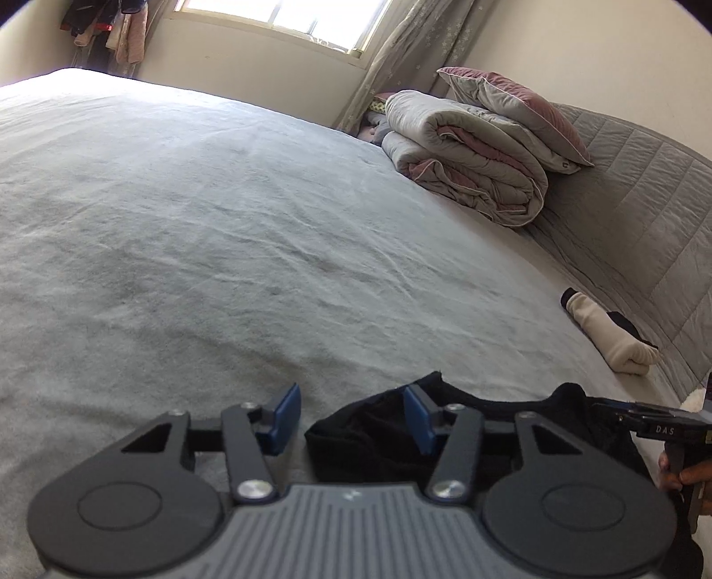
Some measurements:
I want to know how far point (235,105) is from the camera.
88.6cm
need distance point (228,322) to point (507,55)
229.9cm
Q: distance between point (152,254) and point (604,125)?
144.6cm
